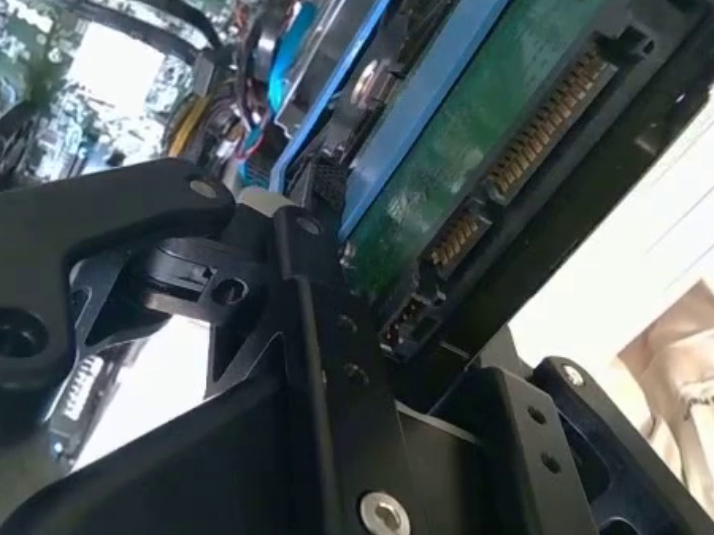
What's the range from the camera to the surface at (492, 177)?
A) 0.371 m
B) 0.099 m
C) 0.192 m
B)
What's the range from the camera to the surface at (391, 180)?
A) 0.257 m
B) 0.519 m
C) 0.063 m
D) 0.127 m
D)
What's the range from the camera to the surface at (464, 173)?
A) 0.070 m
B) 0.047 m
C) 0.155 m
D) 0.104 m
D)
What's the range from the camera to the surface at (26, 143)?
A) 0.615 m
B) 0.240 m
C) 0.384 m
C)
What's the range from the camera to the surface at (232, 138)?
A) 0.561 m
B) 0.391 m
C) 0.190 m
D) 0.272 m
B)
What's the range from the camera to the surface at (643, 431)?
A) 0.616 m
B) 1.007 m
A)
